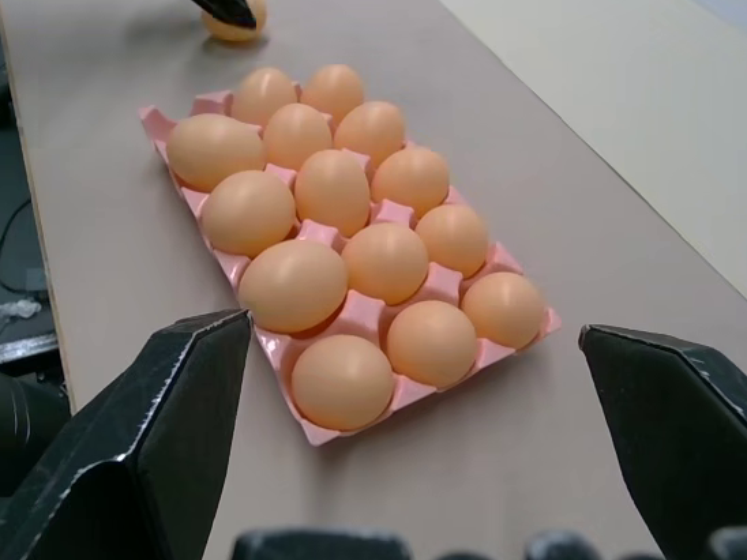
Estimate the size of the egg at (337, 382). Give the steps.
Actual span ≈ 4.2 cm
Endpoints: (291, 382), (393, 382)
Span in pixels = 393 - 291 = 102 px
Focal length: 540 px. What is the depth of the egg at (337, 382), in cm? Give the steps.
Distance = focal length × actual span / span in pixels = 540 × 4.2 / 102 = 22.2 cm
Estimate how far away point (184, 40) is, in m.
0.419
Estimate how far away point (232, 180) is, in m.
0.254
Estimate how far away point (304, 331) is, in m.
0.237
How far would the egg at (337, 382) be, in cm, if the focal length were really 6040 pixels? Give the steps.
Distance = focal length × actual span / span in pixels = 6040 × 4.2 / 102 = 248.7 cm
